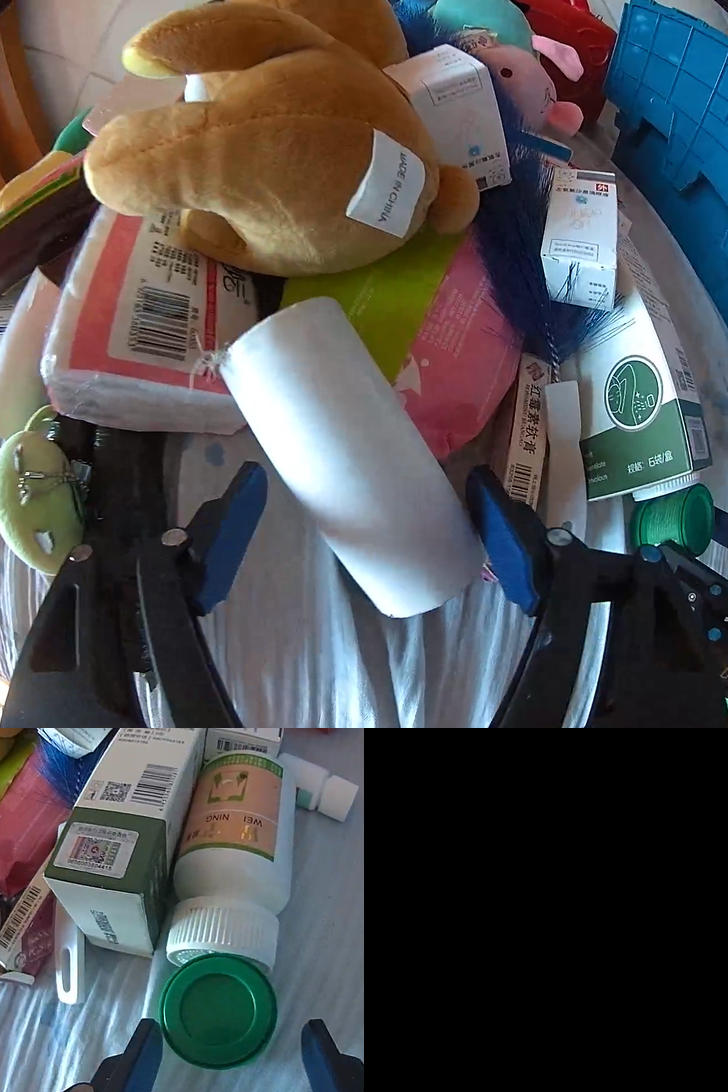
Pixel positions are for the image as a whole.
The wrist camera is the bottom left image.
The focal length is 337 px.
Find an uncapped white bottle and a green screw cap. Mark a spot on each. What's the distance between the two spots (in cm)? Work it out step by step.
Uncapped white bottle: at (234, 839), depth ≈ 12.7 cm
Green screw cap: at (218, 1011), depth ≈ 11.3 cm
Difference across the image ≈ 6.3 cm
Depth difference = 12.7 − 11.3 = 1.4 cm
Distance = √(difference across the image² + depth difference²) = √(6.3² + 1.4²) = 6.5 cm
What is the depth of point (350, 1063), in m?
0.09
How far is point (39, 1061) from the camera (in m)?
0.15
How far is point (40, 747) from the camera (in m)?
0.14
